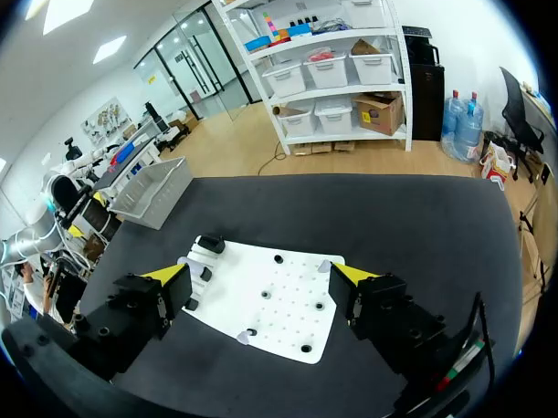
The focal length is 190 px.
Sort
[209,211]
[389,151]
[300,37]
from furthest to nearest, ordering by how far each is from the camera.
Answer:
1. [389,151]
2. [300,37]
3. [209,211]

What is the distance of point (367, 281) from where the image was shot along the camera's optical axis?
0.075m

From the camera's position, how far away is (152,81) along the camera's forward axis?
3.048 m

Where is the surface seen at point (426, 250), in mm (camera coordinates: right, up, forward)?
(219, -64, 221)

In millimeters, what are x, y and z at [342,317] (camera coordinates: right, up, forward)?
(84, -142, 215)

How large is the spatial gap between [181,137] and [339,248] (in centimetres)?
417.3

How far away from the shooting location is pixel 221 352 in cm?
22.4

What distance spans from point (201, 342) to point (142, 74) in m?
5.257

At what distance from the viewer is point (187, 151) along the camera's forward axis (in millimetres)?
2874

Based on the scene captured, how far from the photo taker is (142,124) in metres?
3.304

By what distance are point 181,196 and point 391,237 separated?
0.552 m

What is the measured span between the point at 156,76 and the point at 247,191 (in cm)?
471.6

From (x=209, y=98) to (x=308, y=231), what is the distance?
13.752ft

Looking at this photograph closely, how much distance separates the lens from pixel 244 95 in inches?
127.82

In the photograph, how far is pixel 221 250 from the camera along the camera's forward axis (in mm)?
335

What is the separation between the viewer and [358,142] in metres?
1.601

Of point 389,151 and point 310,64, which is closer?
point 310,64

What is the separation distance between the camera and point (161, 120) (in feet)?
10.488

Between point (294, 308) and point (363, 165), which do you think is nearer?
point (294, 308)

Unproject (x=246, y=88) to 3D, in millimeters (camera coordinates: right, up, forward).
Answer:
(-595, 2276, 3121)

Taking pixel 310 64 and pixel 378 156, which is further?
pixel 378 156

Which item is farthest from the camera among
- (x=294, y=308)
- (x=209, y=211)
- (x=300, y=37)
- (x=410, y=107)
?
(x=410, y=107)

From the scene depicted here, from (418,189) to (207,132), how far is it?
3.476 meters
